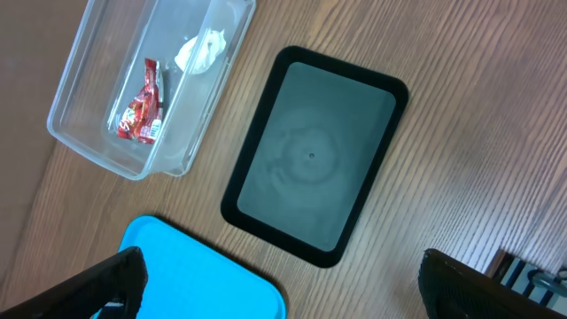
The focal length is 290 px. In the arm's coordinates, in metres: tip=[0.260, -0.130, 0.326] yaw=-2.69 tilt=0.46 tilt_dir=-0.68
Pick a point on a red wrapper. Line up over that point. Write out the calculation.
Red wrapper: at (140, 122)
Where the gripper would land: (329, 179)
Offset right in the picture ~ -0.298 m
Offset up in the picture ~ 0.085 m
Picture right, in the arm's axes = (cos(yaw), sin(yaw)) = (cos(-2.69), sin(-2.69)) = (-0.900, -0.436)
Picture up, in the arm's axes = (-sin(yaw), cos(yaw)) = (0.436, -0.900)
Move = offset right * picture right + offset up * picture up = -0.298 * (-0.900, -0.436) + 0.085 * (0.436, -0.900) = (0.305, 0.053) m
New position = tip + move = (0.260, -0.130) + (0.305, 0.053) = (0.565, -0.077) m
Distance to move = sqrt(0.305**2 + 0.053**2) = 0.310 m
Lined up before the move (within 0.02 m)? 0.310 >= 0.02, so no
